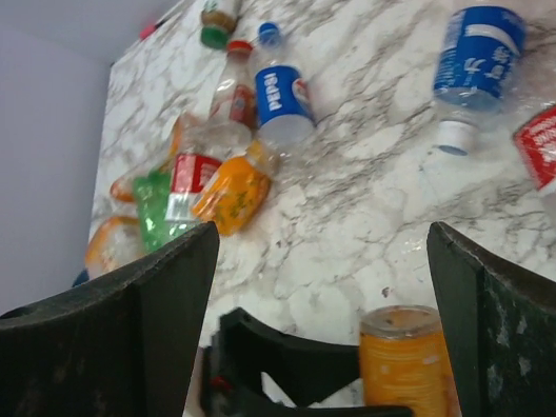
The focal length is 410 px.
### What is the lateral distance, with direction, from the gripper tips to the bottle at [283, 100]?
Left 0.05m.

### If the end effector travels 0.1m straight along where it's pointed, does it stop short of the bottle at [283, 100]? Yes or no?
Yes.

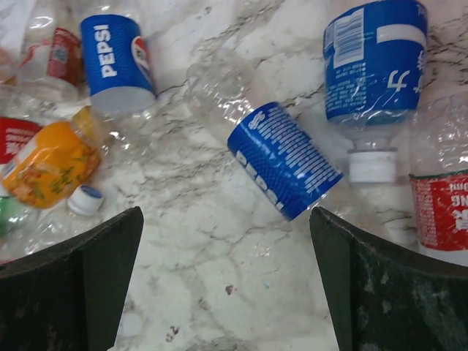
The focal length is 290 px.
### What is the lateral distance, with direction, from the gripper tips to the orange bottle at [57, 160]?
Left 0.17m.

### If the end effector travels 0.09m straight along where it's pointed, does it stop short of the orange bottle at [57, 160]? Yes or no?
Yes.

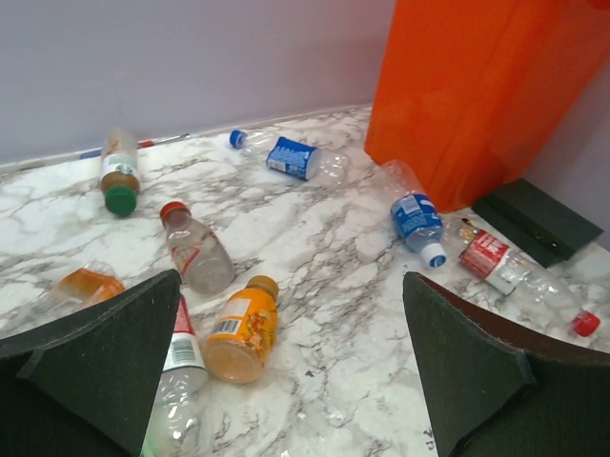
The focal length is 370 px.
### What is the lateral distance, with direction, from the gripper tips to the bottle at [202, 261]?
Left 0.11m.

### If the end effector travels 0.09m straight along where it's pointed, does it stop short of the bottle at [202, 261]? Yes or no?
Yes.

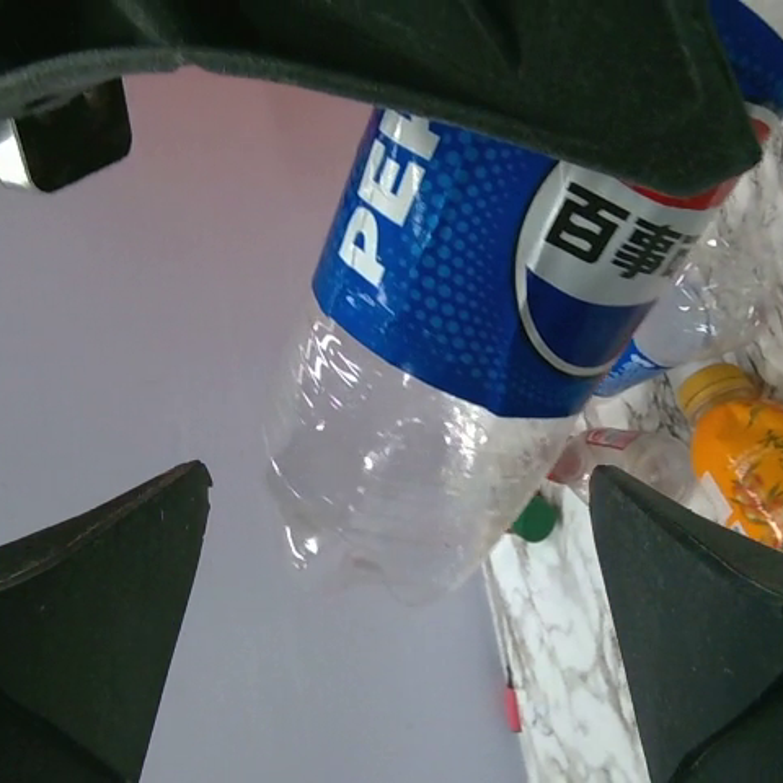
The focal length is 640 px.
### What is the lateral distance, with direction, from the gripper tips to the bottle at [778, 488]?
Right 0.18m.

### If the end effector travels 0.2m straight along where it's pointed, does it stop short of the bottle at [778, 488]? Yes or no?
No.

